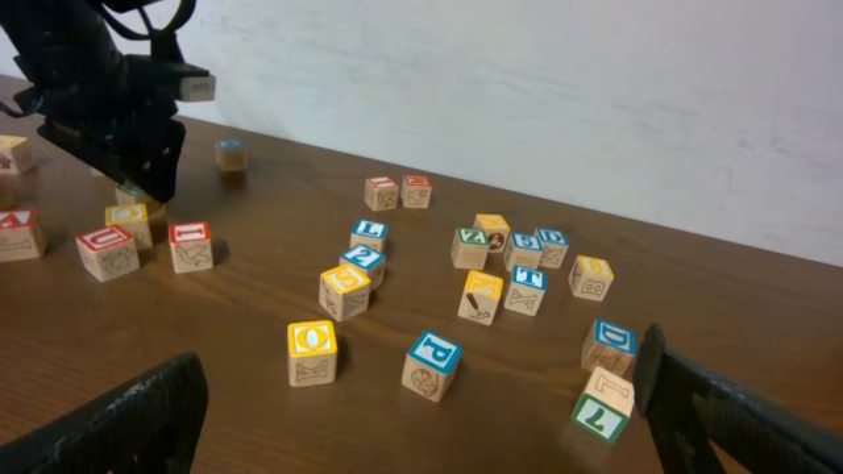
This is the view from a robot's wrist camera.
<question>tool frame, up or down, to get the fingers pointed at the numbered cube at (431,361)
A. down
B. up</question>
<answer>A.</answer>
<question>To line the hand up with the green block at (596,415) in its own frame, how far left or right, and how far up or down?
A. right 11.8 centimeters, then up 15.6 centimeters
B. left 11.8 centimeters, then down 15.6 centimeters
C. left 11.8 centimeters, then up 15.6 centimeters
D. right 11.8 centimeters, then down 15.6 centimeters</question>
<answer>D.</answer>
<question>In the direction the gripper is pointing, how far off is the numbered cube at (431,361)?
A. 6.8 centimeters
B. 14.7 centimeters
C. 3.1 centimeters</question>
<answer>B.</answer>
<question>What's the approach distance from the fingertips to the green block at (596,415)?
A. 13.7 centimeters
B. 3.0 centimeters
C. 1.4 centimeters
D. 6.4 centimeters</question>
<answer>A.</answer>
